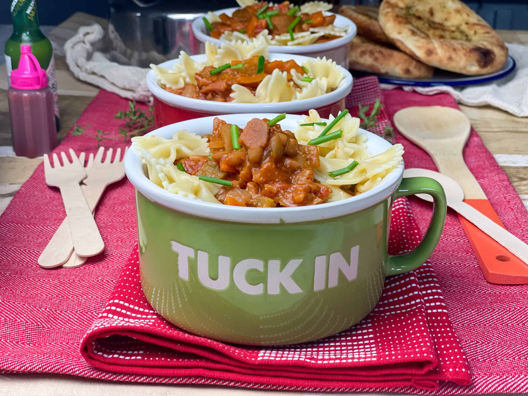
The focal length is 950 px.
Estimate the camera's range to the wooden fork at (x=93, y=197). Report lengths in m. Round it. 0.68 meters
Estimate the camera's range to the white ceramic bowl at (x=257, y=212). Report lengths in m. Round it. 0.46 meters
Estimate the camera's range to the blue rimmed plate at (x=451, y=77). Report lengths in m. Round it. 0.96 meters
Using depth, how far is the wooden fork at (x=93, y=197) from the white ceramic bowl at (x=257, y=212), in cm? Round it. 25 centimeters
